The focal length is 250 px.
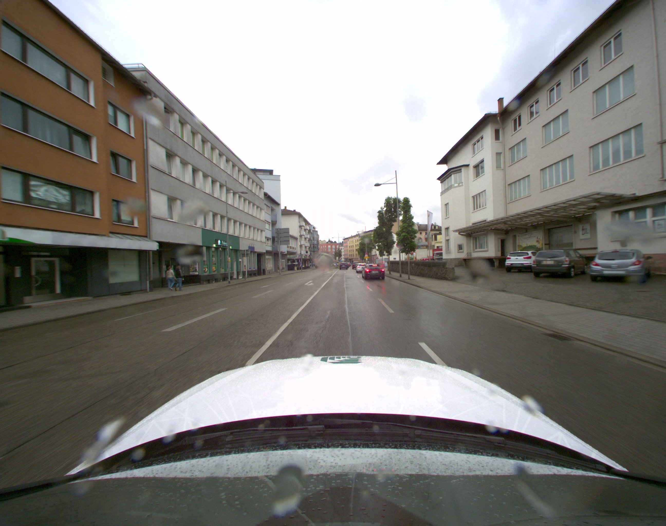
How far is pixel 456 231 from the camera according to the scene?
34.6m

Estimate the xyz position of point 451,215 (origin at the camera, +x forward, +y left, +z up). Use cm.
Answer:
(3751, -1710, 685)

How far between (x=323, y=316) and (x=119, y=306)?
10666 mm

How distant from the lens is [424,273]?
2181cm

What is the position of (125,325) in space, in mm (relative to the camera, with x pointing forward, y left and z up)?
(7094, 6046, -1793)

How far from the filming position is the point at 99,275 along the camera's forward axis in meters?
13.2

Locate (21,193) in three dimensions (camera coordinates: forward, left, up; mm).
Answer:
(9862, 12522, 2657)

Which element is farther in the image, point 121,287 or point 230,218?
point 230,218

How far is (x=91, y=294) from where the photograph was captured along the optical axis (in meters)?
12.8

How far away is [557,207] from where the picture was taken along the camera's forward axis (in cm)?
1908

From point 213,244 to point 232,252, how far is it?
4608 millimetres

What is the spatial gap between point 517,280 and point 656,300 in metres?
6.58

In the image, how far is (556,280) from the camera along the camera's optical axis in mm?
13235

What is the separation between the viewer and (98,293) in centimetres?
1312

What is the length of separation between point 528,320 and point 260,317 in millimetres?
7100

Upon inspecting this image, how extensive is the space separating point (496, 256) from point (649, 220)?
1664 centimetres

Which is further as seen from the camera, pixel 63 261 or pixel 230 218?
pixel 230 218

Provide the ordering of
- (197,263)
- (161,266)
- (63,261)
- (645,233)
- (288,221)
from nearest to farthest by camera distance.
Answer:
(63,261)
(645,233)
(161,266)
(197,263)
(288,221)

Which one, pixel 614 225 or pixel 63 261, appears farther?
pixel 614 225

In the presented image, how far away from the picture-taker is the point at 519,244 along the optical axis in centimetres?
2803

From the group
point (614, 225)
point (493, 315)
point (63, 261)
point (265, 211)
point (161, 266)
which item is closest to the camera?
point (493, 315)

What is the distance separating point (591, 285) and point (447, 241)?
2945 cm

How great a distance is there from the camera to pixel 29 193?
9.99 meters
